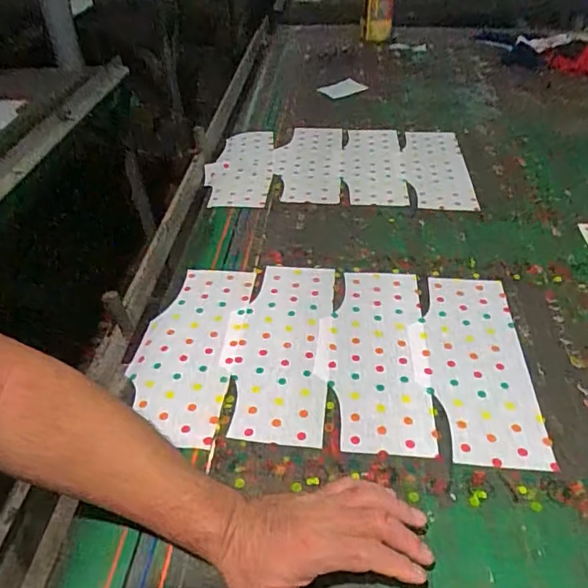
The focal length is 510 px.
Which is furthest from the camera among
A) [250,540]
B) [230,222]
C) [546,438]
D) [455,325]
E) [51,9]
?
[51,9]

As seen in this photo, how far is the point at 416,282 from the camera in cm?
73.6

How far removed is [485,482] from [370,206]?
0.54 metres

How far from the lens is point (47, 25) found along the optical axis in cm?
224.3

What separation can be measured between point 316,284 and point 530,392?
0.31 m

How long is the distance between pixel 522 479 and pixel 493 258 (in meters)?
0.36

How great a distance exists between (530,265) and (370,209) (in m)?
0.28

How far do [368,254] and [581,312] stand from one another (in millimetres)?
301

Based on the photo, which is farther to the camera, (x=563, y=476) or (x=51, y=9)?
(x=51, y=9)

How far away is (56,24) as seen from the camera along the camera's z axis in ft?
7.33

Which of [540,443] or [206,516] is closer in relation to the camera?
[206,516]

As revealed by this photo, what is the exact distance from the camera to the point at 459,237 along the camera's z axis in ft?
2.62

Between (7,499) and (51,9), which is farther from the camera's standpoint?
(51,9)

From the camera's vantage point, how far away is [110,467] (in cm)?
39.9

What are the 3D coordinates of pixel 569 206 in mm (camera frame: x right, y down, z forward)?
(477, -152, 889)

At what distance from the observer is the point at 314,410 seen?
0.57 m

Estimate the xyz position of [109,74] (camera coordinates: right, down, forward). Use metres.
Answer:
(-0.790, -0.936, 2.191)

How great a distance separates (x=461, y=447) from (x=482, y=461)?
24 millimetres

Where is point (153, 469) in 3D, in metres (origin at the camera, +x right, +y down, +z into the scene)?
(-0.112, 0.140, 0.410)

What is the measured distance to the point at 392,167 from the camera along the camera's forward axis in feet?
3.23

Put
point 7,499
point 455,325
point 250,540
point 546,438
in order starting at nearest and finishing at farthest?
1. point 250,540
2. point 7,499
3. point 546,438
4. point 455,325

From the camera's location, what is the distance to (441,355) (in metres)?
0.63

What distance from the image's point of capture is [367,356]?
0.63 metres
